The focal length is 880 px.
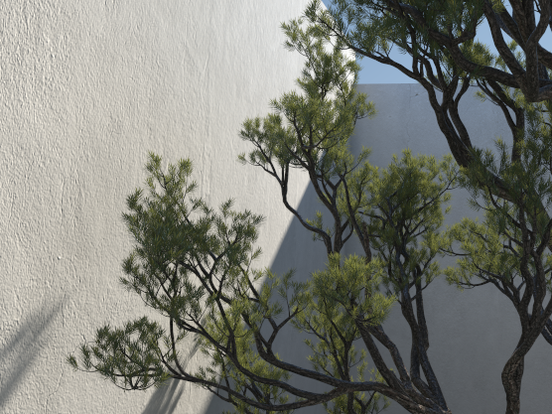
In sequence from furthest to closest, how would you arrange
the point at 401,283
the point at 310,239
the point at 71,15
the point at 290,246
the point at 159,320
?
the point at 310,239
the point at 290,246
the point at 401,283
the point at 159,320
the point at 71,15

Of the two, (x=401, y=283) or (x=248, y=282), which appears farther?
(x=401, y=283)

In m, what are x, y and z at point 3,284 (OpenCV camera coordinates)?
(-0.73, 0.21, 2.40)

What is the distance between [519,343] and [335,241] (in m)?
0.69

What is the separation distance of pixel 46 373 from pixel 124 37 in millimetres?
1167

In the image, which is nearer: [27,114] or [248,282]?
[27,114]

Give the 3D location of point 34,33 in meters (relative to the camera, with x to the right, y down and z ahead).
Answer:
(-0.67, -0.48, 2.54)

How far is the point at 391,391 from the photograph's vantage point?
2.91m

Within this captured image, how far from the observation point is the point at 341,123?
263cm

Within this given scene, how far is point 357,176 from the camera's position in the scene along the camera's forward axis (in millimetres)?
3346

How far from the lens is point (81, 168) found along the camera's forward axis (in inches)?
110

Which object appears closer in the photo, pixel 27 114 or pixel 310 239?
pixel 27 114

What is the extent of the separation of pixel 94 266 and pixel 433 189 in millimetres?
1578

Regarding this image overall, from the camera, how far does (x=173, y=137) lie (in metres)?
3.44

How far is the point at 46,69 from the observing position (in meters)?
2.60

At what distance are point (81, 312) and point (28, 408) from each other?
1.26 feet

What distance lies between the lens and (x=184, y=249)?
2427 mm

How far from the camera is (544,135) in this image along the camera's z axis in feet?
8.81

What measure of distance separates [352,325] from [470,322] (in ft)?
9.41

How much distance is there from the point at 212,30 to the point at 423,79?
1368mm

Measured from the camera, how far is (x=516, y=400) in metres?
2.97

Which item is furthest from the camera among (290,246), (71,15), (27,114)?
(290,246)

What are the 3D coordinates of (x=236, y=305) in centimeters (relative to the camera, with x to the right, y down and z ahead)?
(-11, 28, 251)
